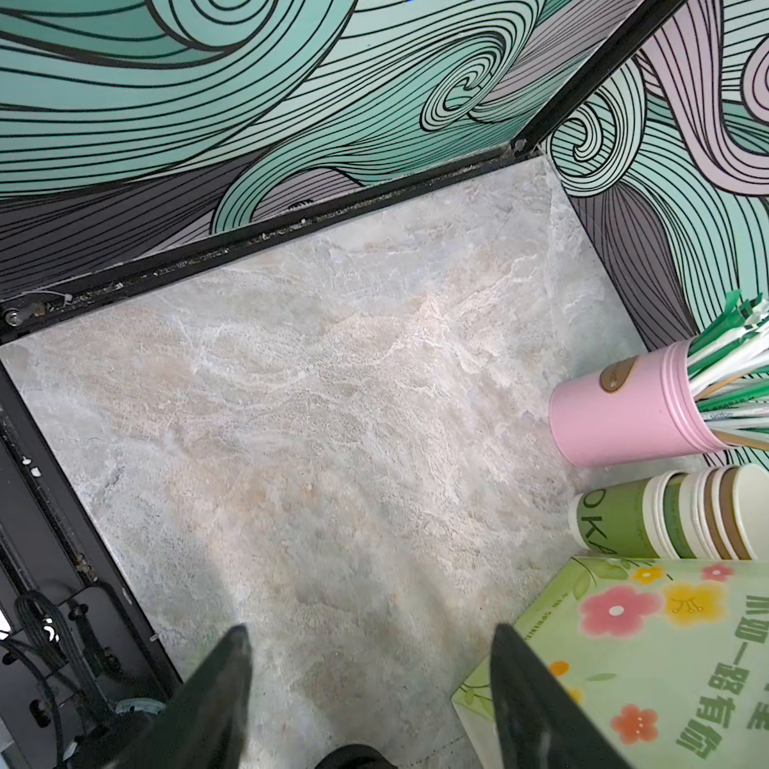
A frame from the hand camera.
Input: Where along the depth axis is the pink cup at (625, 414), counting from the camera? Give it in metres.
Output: The depth of the pink cup at (625, 414) is 0.443 m.
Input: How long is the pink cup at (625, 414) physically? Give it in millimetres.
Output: The maximum extent of the pink cup at (625, 414) is roughly 146 mm.
